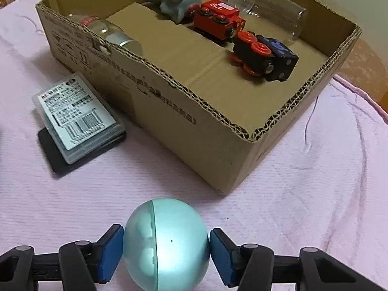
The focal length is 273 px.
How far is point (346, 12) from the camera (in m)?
0.381
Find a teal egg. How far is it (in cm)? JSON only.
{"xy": [165, 248], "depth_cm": 12.6}
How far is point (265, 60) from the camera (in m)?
0.215
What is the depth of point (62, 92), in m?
0.229
